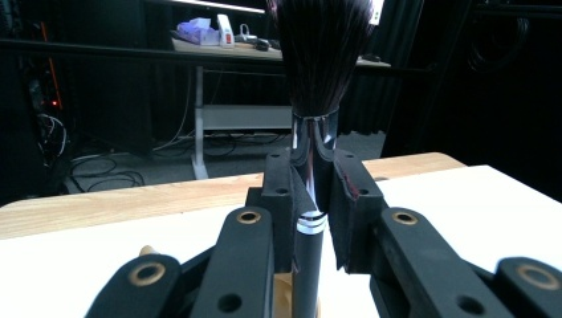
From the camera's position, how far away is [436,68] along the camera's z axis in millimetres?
1367

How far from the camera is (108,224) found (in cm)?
31.4

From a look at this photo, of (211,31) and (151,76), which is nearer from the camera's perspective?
(211,31)

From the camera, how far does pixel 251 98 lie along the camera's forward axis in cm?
176.8

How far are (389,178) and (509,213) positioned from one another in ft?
0.600

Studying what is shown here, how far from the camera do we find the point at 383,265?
0.231ft

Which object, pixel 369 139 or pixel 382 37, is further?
pixel 369 139

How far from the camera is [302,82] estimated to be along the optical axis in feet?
0.259

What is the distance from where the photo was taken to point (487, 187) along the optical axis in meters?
0.507

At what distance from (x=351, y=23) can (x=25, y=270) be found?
332 mm

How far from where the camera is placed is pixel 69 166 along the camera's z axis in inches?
60.34

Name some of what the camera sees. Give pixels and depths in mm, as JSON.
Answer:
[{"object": "makeup brush", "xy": [312, 164], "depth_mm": 92}]

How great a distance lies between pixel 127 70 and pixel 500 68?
1.701m

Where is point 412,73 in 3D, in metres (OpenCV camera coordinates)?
(0.610, -0.400, 1.330)

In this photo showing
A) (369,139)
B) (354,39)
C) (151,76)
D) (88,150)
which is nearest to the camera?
(354,39)

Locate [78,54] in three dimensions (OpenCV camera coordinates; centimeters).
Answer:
(-57.2, -29.5, 80.5)

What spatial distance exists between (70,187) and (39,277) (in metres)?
1.481

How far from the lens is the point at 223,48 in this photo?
111.9cm
